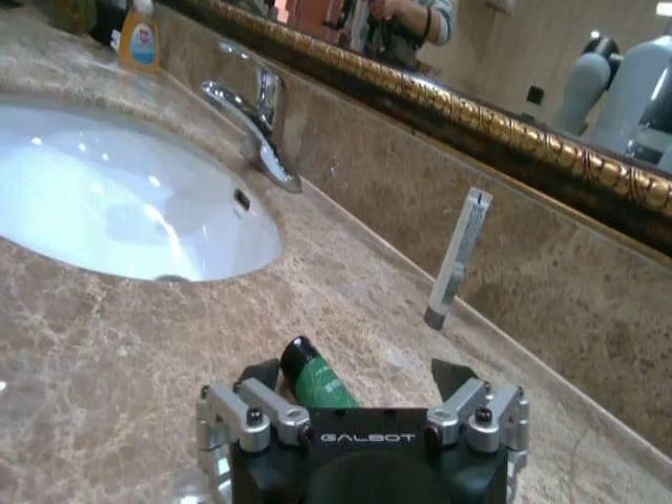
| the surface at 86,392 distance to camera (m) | 0.173 |
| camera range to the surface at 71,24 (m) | 0.909 |
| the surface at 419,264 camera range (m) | 0.486 |
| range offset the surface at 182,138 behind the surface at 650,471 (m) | 0.316 |
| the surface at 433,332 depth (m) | 0.355 |
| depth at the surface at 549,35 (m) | 2.480 |
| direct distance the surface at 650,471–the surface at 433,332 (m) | 0.203 |
